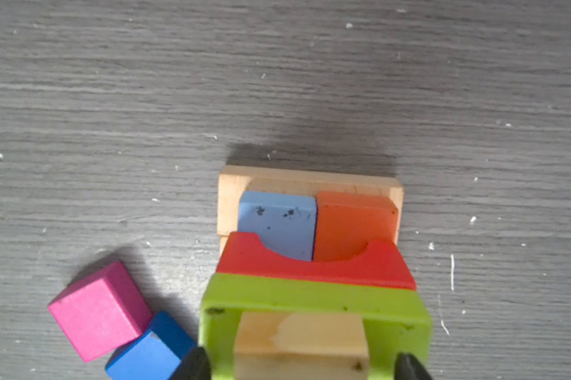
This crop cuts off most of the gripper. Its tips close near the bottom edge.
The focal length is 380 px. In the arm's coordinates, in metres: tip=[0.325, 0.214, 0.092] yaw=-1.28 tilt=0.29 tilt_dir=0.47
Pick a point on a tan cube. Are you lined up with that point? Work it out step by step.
Tan cube: pixel (300, 376)
Going straight down, the gripper lands at: (303, 370)
Error right in the image: about 0.000 m
Error up in the image: about 0.006 m
Image right, in the arm's axes = (cos(yaw), sin(yaw)) = (cos(-1.28), sin(-1.28)) = (0.287, -0.958)
Image up, in the arm's axes = (-sin(yaw), cos(yaw)) = (0.958, 0.287)
Move = error right * image right + error up * image up = 0.000 * (0.287, -0.958) + 0.006 * (0.958, 0.287) = (0.006, 0.002) m
New position = tip + move = (0.325, 0.214) + (0.006, 0.002) = (0.331, 0.216) m
Distance to move = sqrt(0.006^2 + 0.002^2) = 0.006 m
Lined up (within 0.02 m)? 0.006 < 0.02, so yes
